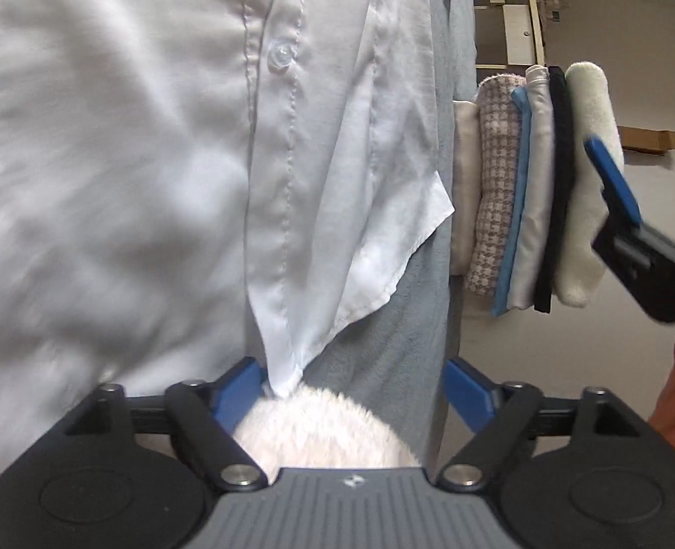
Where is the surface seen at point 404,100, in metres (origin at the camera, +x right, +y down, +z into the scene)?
(0.048, -0.126, 0.248)

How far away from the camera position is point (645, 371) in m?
1.182

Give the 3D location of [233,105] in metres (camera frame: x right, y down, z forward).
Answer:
(-0.038, -0.061, 0.122)

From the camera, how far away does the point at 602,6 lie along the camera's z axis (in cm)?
113.3

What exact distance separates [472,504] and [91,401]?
95 millimetres

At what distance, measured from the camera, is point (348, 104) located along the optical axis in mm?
186

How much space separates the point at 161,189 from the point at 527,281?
408mm

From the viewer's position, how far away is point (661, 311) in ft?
0.574

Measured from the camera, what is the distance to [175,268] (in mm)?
112

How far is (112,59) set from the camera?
7.6 centimetres

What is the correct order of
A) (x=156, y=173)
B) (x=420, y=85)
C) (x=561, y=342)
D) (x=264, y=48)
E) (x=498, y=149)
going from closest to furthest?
(x=156, y=173), (x=264, y=48), (x=420, y=85), (x=498, y=149), (x=561, y=342)

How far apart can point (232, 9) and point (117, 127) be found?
6.3cm

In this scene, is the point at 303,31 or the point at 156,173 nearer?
the point at 156,173

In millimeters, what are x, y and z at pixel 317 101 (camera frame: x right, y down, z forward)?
(-10, -80, 160)

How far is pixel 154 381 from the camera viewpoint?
10.9 cm

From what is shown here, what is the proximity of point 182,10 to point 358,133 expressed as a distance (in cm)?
12.6

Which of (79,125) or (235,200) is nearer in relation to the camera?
(79,125)

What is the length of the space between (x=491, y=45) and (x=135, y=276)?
4.927 ft

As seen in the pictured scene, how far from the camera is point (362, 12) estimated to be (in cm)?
17.6

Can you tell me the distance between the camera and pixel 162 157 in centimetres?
10.1

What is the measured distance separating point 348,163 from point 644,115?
70.80 inches

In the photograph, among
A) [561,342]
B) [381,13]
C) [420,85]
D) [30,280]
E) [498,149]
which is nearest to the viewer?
[30,280]
